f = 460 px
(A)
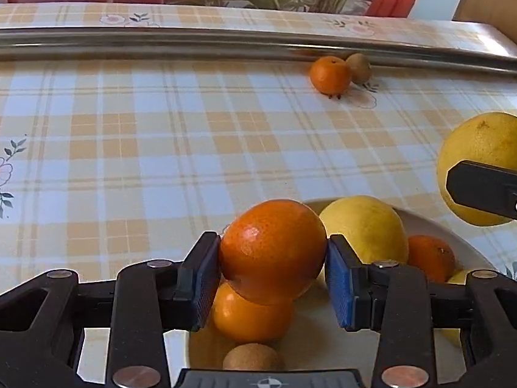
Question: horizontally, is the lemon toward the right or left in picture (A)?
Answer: Right.

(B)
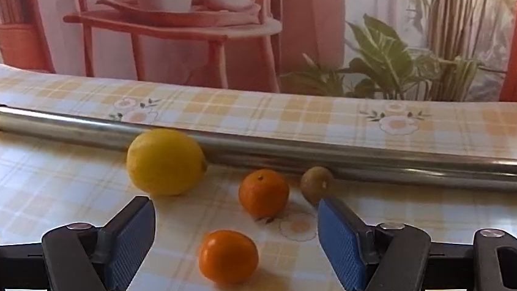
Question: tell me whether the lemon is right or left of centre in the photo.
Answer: Left.

